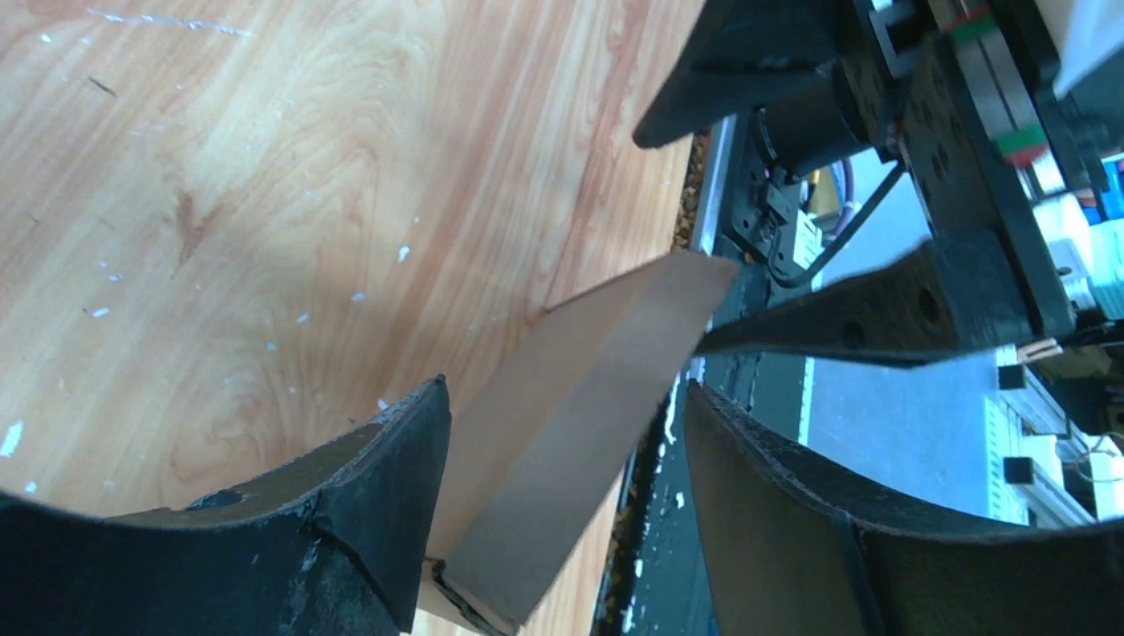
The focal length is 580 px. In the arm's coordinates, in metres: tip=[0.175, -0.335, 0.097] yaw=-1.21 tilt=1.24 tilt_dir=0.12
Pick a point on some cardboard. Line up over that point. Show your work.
Cardboard: pixel (552, 424)
Where the gripper would land: (557, 392)
Offset right in the image ≈ -0.002 m
Offset up in the image ≈ -0.009 m
Image right, in the arm's axes = (cos(yaw), sin(yaw)) = (cos(-1.21), sin(-1.21)) = (0.353, -0.936)
Image up, in the arm's axes = (-sin(yaw), cos(yaw)) = (0.936, 0.353)
Move = offset right · image right + offset up · image up = -0.002 · (0.353, -0.936) + (-0.009) · (0.936, 0.353) = (-0.009, -0.001) m
Target = tip + move = (0.175, -0.335) + (-0.009, -0.001) = (0.166, -0.336) m
Length of the move = √((-0.009)² + (-0.001)²) = 0.009 m
Lined up to begin with (within 0.02 m)? 0.009 < 0.02, so yes
